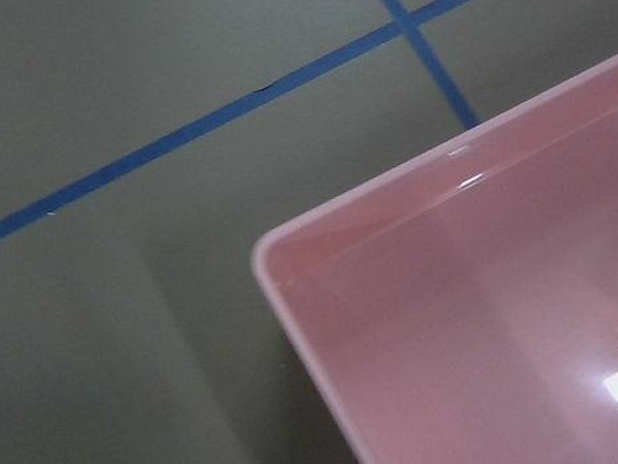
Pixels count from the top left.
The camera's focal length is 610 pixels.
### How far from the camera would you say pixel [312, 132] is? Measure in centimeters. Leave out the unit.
36.1

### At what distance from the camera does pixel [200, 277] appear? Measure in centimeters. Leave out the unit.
34.5

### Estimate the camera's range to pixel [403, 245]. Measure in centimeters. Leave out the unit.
34.7

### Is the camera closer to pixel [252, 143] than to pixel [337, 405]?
Nope.

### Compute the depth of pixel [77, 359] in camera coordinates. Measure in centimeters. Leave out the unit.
33.6

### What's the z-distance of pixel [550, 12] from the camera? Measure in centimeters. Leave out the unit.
37.7

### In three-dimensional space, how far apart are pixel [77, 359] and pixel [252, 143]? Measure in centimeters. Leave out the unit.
15.6

